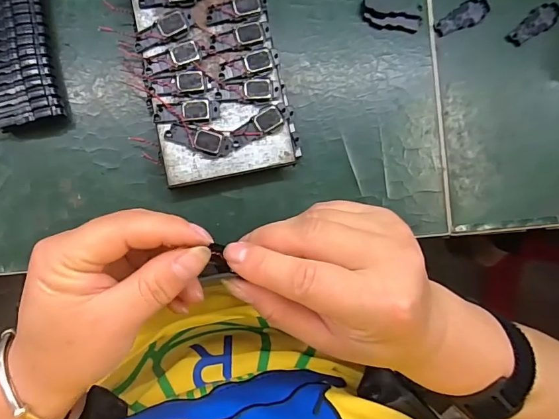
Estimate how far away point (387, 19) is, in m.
0.266
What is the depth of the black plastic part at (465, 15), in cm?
27.3
